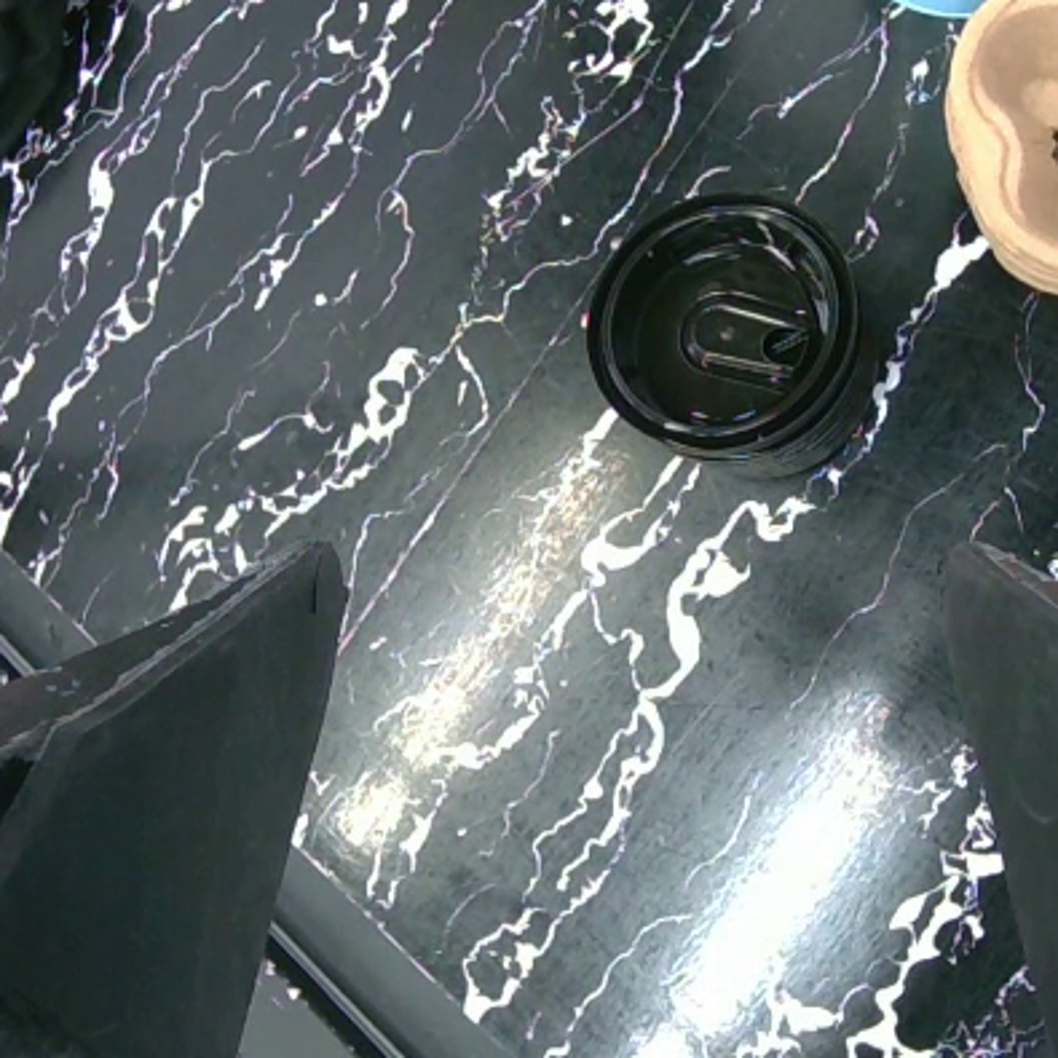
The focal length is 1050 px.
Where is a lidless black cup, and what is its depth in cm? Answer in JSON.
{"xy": [727, 338], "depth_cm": 35.5}
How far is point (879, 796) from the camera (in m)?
0.39
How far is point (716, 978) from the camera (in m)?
0.39
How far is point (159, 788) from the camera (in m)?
0.09
